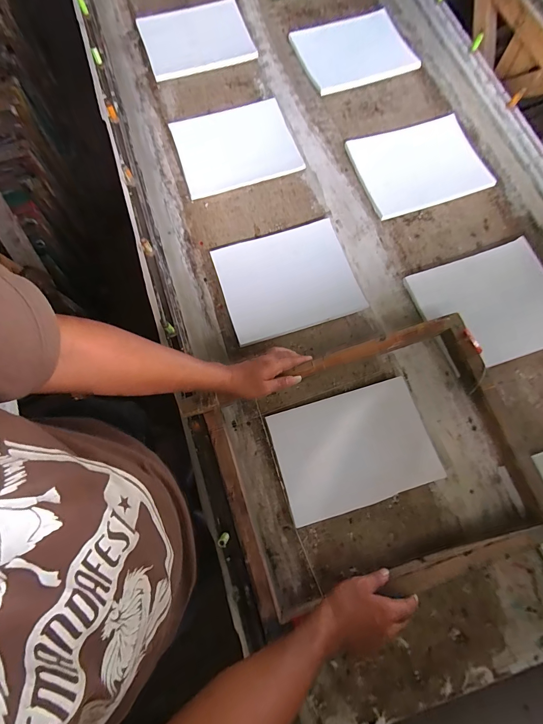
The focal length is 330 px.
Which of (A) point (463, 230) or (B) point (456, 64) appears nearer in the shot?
(A) point (463, 230)

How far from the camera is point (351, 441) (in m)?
0.590

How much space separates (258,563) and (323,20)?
49.25 inches

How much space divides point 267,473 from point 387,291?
42.8 cm

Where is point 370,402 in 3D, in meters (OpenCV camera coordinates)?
(0.178, 0.073, 0.593)

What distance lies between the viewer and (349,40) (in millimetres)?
829

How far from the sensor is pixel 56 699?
0.211 metres

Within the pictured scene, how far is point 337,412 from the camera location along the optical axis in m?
0.602

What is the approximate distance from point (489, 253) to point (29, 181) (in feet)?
4.615

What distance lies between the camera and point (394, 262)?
2.244 ft

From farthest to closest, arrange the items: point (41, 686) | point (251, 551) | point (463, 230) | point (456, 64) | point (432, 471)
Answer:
point (456, 64)
point (463, 230)
point (432, 471)
point (251, 551)
point (41, 686)

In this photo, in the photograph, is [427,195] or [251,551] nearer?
[251,551]

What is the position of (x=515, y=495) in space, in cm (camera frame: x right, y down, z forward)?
(40.8, 22.4, 55.0)

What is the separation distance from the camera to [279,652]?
39.7 cm

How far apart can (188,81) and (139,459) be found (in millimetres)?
880

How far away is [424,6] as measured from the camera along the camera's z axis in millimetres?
815

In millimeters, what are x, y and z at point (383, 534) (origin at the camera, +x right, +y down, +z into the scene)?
(192, 294, 562)

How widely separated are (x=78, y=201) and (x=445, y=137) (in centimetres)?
125.7

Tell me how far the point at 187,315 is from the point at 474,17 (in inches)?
51.45

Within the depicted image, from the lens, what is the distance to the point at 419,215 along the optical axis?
0.714m

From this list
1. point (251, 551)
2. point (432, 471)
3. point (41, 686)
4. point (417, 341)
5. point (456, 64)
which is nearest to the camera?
point (41, 686)

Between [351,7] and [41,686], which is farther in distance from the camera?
[351,7]

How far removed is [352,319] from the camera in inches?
25.73
